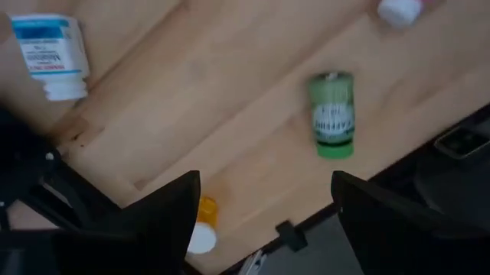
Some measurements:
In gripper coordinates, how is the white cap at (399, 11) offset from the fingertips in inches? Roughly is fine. 6 inches right; 4 inches up; 7 inches forward
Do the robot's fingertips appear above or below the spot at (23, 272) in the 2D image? above
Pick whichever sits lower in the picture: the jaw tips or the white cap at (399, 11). the jaw tips
